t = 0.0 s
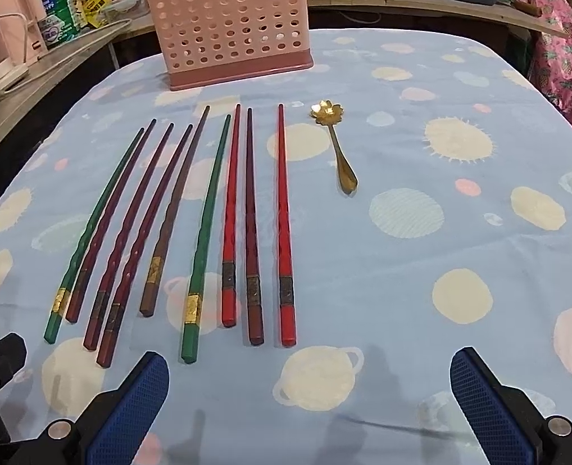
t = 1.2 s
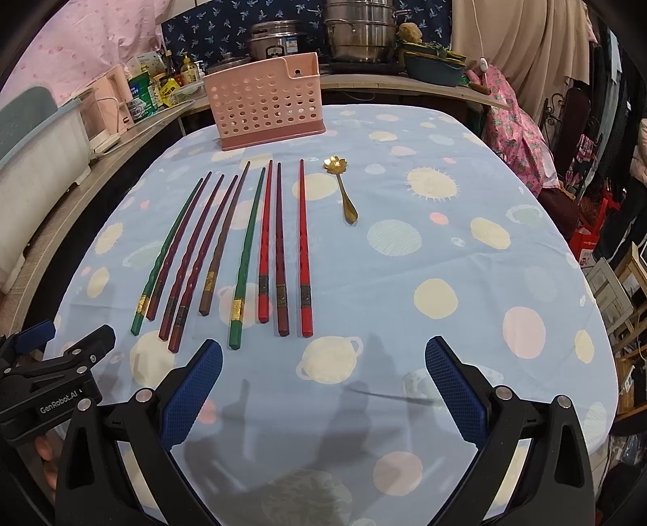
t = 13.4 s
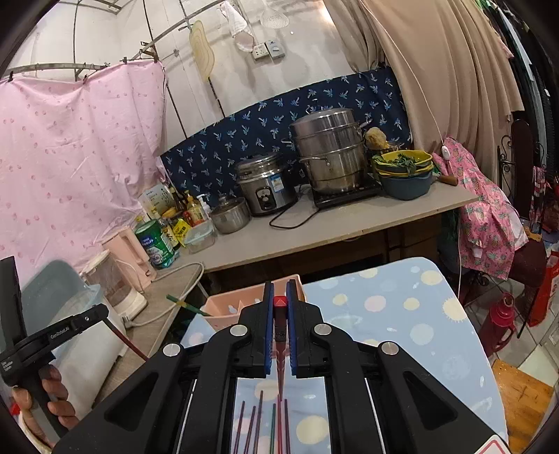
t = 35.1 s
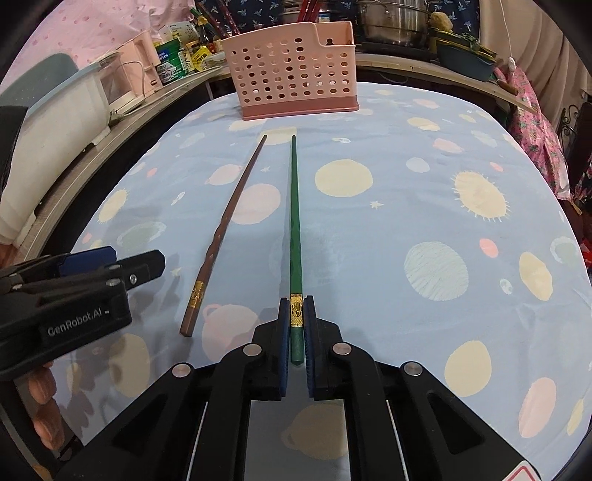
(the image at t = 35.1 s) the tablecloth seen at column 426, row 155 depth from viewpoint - 20cm
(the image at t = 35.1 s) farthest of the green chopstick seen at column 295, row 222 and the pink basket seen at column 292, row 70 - the pink basket
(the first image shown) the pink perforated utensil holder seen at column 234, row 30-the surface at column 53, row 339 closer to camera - the surface at column 53, row 339
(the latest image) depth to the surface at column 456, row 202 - 16cm
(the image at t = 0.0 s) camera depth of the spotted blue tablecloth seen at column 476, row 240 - 19cm
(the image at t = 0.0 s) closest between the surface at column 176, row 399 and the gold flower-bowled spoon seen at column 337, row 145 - the surface at column 176, row 399
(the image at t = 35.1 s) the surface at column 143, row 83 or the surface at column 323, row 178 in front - the surface at column 323, row 178
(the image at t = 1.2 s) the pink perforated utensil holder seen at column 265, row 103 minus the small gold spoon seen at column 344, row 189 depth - 6cm
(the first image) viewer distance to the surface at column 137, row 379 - 9cm
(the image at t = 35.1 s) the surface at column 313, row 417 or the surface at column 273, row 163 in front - the surface at column 313, row 417
